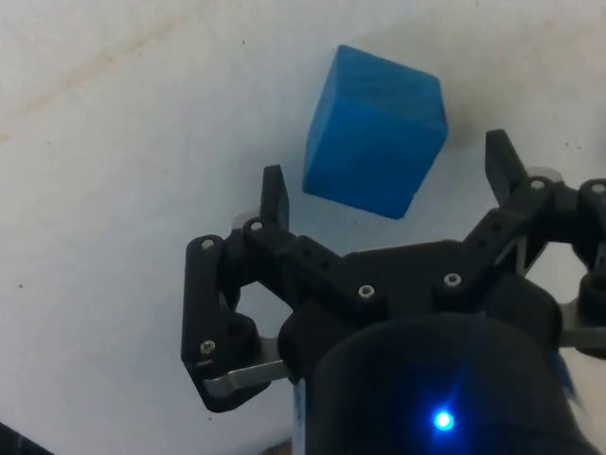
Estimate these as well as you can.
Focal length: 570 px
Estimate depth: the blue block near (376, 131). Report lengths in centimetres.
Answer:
23.2
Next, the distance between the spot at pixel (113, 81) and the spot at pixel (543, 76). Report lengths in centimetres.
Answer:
20.4
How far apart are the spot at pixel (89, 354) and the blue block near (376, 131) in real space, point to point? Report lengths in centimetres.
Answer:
30.8
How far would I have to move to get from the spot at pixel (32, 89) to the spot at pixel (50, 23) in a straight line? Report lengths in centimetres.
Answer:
3.9
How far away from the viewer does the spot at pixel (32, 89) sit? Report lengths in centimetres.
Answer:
29.0
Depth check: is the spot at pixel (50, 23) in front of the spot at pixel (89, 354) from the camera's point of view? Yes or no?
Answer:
yes
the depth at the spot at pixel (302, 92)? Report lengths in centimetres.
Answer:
27.9
